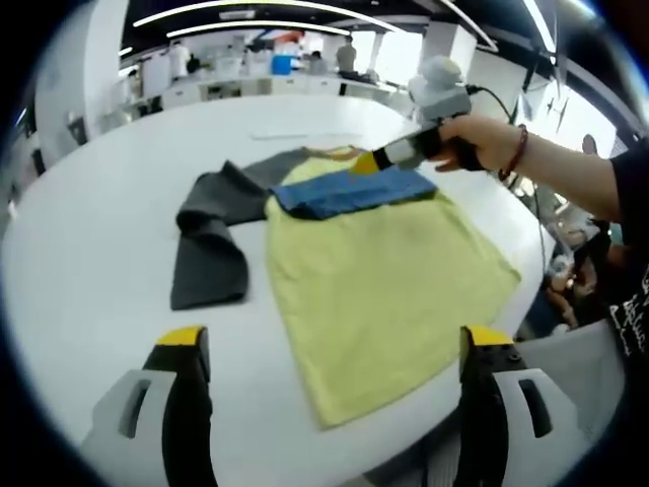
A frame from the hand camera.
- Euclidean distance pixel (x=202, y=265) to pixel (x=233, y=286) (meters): 0.047
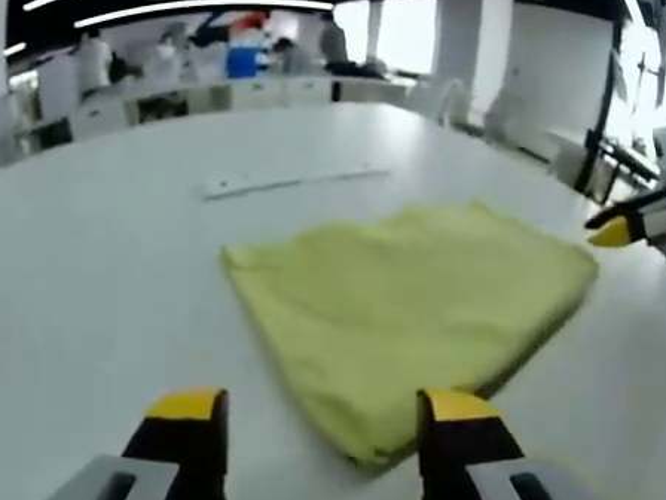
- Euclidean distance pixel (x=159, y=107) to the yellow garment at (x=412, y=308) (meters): 4.524
